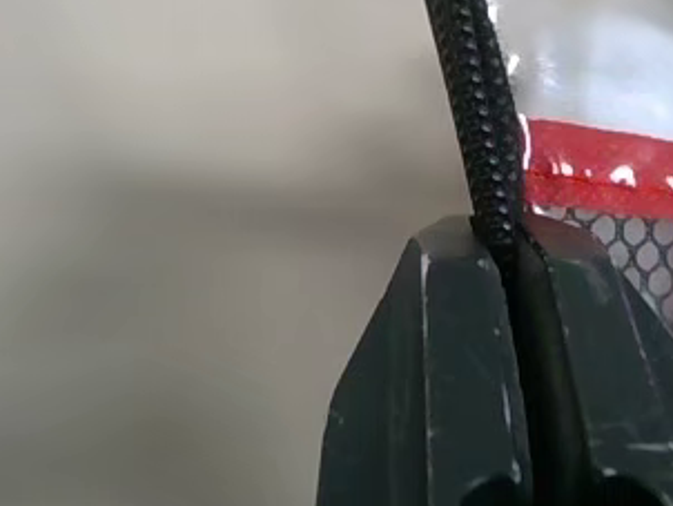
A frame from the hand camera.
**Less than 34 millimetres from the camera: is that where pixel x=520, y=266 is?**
no

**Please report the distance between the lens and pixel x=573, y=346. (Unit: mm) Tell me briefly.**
Estimated at 68 millimetres.

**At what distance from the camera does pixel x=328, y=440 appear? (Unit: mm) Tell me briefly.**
Somewhere near 66 millimetres.

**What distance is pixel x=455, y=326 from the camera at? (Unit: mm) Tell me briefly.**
Depth: 69 millimetres.

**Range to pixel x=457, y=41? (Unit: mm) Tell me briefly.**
Close to 82 millimetres.

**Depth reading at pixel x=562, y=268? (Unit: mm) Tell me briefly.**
Maybe 75 millimetres.

